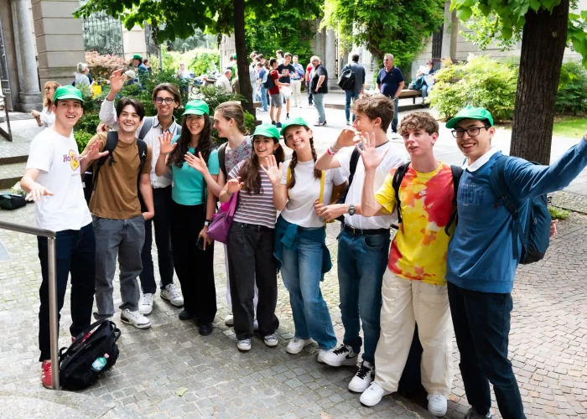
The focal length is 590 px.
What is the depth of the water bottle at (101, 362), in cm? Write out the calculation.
Edge pixels: (106, 353), (94, 371)
True size: about 15.3 cm
Size in the image = sqrt((106 - 94)^2 + (371 - 353)^2) = 22 px
Distance = focal length * true size / size in the image = 590 * 15.3 / 22 = 410.3 cm
